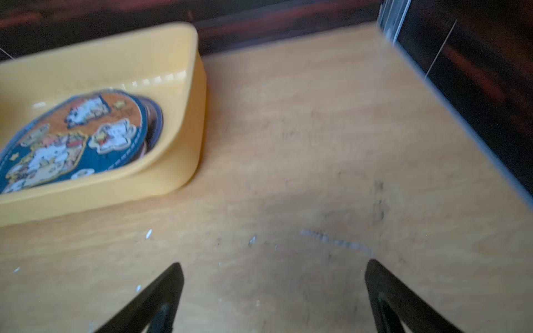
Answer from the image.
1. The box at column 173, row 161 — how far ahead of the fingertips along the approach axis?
approx. 9.1 centimeters
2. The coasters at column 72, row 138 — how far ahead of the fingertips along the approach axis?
approx. 16.3 centimeters
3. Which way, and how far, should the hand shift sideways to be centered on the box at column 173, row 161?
left by 8.8 centimeters
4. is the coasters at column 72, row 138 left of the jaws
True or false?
true
